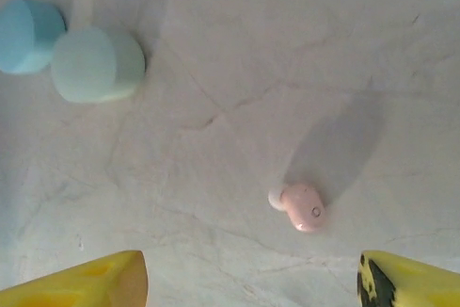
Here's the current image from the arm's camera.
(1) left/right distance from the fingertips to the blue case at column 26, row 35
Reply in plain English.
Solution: I'd say 138 millimeters to the left.
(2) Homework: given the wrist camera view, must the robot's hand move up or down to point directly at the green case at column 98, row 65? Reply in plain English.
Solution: Shift up, then it points at the green case at column 98, row 65.
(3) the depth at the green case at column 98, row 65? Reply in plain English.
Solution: Approximately 195 millimeters.
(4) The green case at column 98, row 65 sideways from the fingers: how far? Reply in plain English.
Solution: 80 millimeters to the left.
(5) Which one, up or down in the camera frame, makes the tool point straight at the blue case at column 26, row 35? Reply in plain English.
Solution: I'd say up.
